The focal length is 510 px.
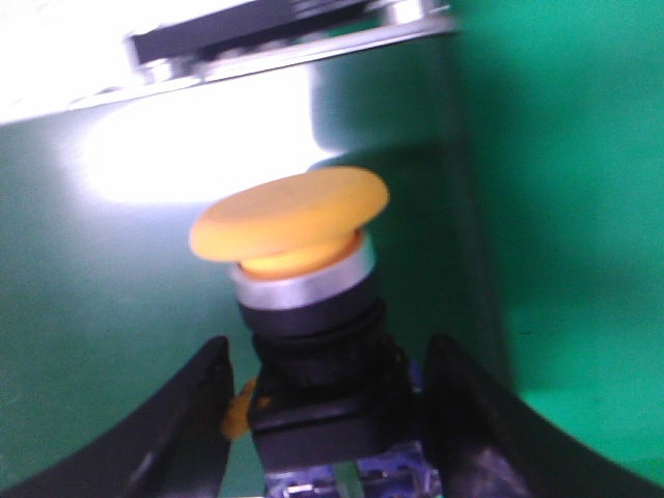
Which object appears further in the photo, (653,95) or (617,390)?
(617,390)

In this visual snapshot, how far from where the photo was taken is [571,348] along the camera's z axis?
0.24m

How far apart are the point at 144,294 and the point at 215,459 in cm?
9.1

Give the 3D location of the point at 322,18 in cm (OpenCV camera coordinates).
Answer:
(-0.2, -6.9, 16.2)

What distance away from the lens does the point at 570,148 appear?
0.718ft

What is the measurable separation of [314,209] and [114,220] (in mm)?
103

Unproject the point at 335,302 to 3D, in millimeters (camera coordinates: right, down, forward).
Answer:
(1, 12, 97)

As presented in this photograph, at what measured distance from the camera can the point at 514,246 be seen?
0.748 ft

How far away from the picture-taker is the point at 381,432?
10.2cm

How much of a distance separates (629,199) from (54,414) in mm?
247

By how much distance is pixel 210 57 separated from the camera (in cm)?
16.5

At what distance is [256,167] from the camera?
165 mm

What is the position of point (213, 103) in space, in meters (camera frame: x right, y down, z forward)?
(-0.037, -0.042, 0.163)

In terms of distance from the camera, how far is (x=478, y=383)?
90 mm

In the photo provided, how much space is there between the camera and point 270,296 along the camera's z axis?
96 millimetres

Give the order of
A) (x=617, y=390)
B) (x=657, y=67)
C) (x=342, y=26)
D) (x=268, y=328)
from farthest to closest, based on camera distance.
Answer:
(x=617, y=390) > (x=657, y=67) > (x=342, y=26) > (x=268, y=328)

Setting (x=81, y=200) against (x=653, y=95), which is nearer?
(x=81, y=200)

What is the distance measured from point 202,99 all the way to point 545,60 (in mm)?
140

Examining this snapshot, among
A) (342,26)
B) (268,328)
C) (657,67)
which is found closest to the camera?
(268,328)

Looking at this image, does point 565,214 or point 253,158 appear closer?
point 253,158

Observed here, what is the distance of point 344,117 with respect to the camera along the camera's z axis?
0.524 ft

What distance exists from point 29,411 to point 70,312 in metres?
0.04

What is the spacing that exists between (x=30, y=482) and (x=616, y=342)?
0.24 m
